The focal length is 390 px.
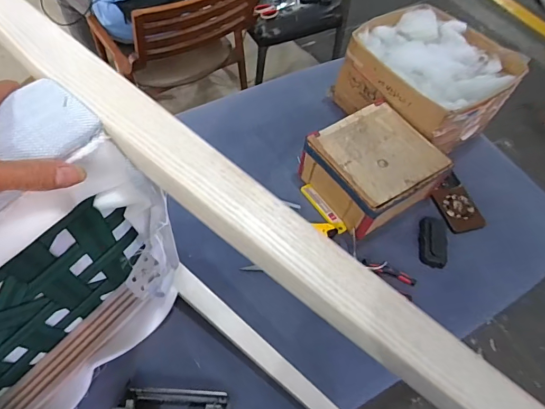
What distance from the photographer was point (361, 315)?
0.832 feet

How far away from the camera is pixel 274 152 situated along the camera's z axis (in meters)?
0.953

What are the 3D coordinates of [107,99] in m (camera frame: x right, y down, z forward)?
(-0.131, -0.083, 0.295)

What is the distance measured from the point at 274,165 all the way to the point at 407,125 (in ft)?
0.976

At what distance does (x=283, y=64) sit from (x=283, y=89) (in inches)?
44.90

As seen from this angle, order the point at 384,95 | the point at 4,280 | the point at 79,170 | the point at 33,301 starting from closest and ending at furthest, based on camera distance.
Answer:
1. the point at 79,170
2. the point at 4,280
3. the point at 33,301
4. the point at 384,95

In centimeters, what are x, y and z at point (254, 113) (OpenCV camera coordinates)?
(-4.9, -23.3, 100.1)

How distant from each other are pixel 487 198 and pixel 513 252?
0.176 m

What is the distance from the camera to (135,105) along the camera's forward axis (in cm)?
29.6

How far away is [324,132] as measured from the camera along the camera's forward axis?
32.86 inches

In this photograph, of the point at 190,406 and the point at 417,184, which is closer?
the point at 190,406

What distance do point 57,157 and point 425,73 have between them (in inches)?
32.70

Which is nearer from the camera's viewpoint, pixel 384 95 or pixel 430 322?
pixel 430 322

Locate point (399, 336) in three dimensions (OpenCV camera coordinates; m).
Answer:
(0.076, 0.080, 0.252)

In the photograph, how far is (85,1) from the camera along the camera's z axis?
1501 millimetres

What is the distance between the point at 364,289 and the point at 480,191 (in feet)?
3.329

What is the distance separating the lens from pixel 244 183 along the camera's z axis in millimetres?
280

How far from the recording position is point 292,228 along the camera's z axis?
0.272m

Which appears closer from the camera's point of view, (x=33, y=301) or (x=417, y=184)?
(x=33, y=301)

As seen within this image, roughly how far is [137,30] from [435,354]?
1215 millimetres

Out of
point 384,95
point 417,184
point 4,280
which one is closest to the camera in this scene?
point 4,280

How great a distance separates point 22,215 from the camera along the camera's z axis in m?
0.269

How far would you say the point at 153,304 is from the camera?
0.706m
